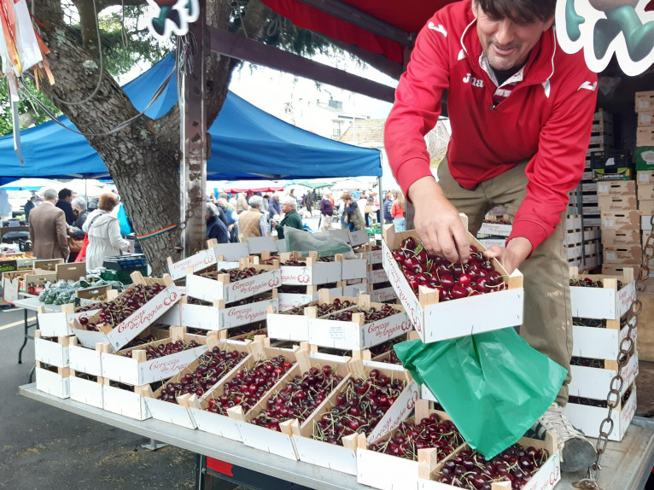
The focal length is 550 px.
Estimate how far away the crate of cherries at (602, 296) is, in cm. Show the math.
Edges: (570, 294), (636, 294)
Actual size ≈ 30.7 cm
Size in the image = 636 - 570 = 66 px
Distance = focal length * actual size / size in the image = 550 * 30.7 / 66 = 255.8 cm
